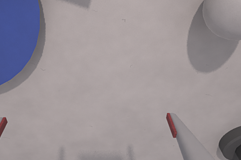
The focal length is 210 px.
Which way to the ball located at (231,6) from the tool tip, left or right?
Right, I think.

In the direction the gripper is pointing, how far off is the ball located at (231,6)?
8.9 centimetres in the pointing direction.

